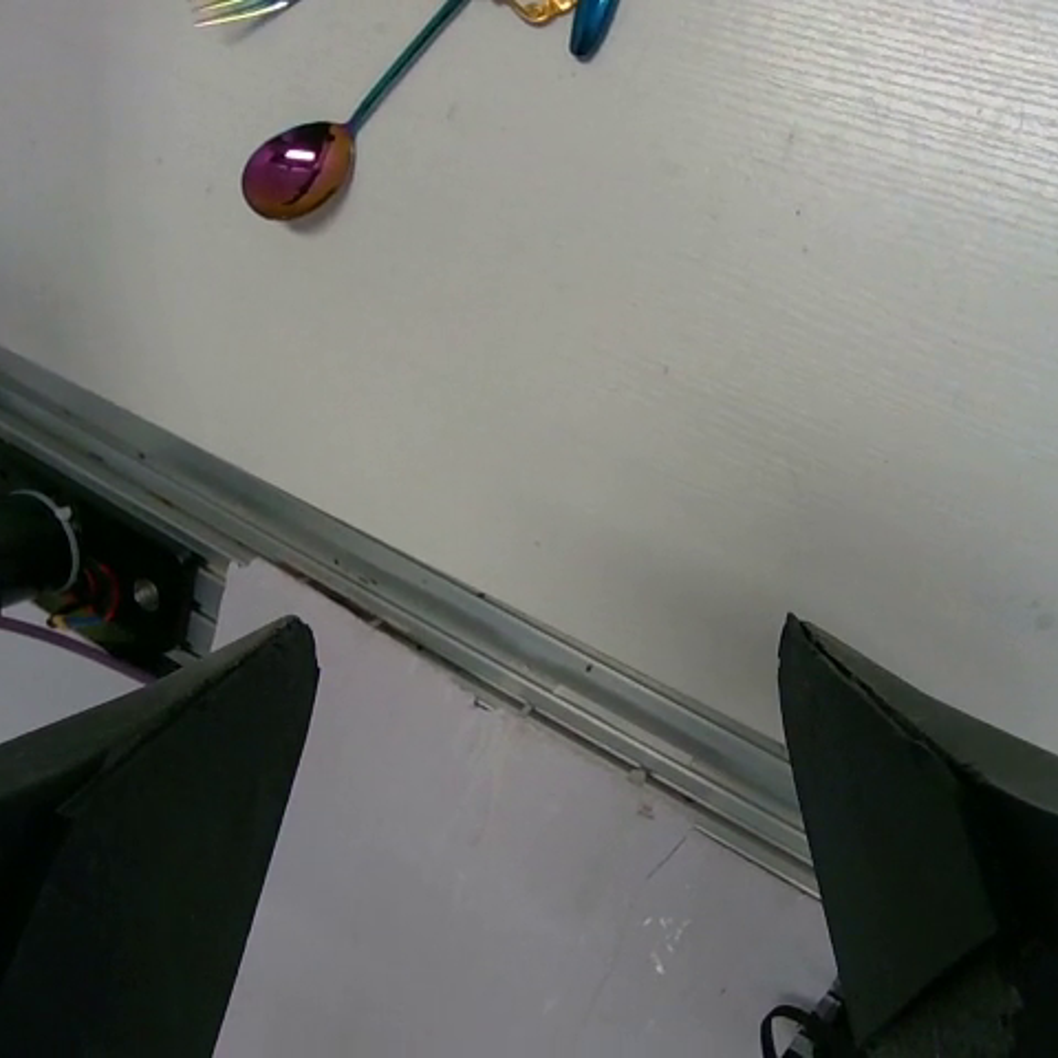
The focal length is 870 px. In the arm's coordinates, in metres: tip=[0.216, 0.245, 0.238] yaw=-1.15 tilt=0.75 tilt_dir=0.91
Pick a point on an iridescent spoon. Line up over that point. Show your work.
Iridescent spoon: pixel (300, 166)
Spot straight below the gripper: (792, 460)
Offset right in the picture ≈ -0.216 m
Offset up in the picture ≈ 0.121 m
Picture right, in the arm's axes = (cos(yaw), sin(yaw)) = (cos(-1.15), sin(-1.15)) = (0.408, -0.913)
Picture up, in the arm's axes = (-sin(yaw), cos(yaw)) = (0.913, 0.408)
Move = offset right × picture right + offset up × picture up = -0.216 × (0.408, -0.913) + 0.121 × (0.913, 0.408) = (0.022, 0.247) m
New position = tip + move = (0.216, 0.245) + (0.022, 0.247) = (0.238, 0.492) m
Length of the move = √(0.022² + 0.247²) = 0.248 m
Lined up before moving (within 0.02 m)? 0.248 ≥ 0.02, so no
